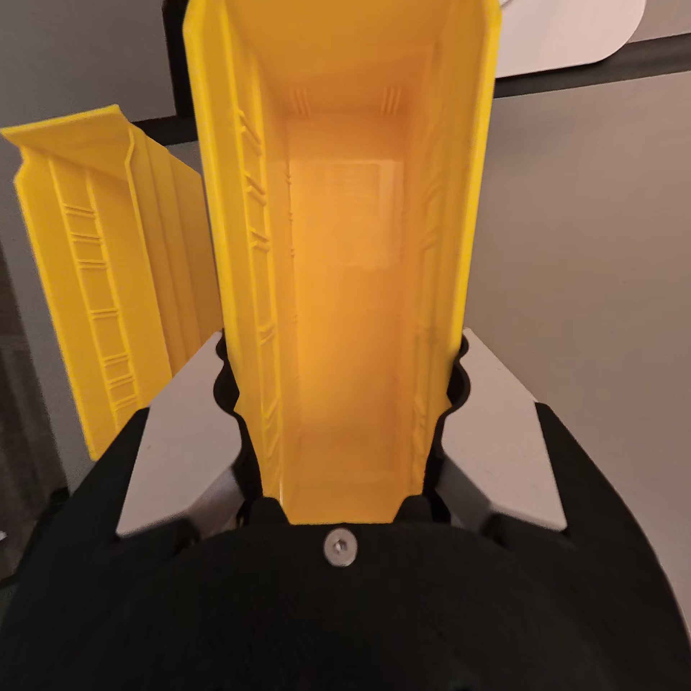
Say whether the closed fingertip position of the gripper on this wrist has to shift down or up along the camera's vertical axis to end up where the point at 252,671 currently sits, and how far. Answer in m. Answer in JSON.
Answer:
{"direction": "down", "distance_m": 0.056}

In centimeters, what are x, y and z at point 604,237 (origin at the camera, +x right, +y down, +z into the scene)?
(22.0, -9.2, 24.7)

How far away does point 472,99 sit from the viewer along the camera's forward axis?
101 millimetres

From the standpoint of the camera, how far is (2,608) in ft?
3.266

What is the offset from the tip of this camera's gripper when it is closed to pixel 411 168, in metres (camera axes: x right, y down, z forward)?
(0.040, -0.090, 0.016)

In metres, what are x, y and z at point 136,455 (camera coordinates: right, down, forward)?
(-0.051, 0.027, 0.070)

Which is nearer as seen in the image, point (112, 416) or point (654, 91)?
point (654, 91)

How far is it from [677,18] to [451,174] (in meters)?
0.274

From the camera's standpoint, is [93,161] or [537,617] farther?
[93,161]

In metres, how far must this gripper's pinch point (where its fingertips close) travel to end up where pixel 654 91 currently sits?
0.305

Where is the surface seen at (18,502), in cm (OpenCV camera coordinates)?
(-182.1, 87.6, 161.7)

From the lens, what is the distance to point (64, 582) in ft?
0.162

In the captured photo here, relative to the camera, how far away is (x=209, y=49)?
0.106 m

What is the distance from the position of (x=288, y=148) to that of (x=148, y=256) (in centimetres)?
13.2

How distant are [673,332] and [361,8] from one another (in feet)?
1.095

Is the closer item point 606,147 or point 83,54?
point 606,147

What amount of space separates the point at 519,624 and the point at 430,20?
0.198 meters

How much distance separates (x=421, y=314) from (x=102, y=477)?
139 mm

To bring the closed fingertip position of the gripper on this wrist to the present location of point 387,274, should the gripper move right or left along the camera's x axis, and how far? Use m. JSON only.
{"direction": "right", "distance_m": 0.030}

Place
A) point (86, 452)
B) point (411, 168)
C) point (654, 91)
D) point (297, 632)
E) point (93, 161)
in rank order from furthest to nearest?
point (86, 452)
point (93, 161)
point (654, 91)
point (411, 168)
point (297, 632)

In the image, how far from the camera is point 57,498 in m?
1.457

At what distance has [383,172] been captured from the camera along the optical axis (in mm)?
183

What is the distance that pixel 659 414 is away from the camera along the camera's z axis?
268 mm

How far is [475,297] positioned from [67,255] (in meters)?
0.370

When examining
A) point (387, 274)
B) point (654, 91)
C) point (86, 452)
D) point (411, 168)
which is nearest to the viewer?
point (411, 168)

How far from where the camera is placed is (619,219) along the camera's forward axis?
0.242m

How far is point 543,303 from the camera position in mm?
267
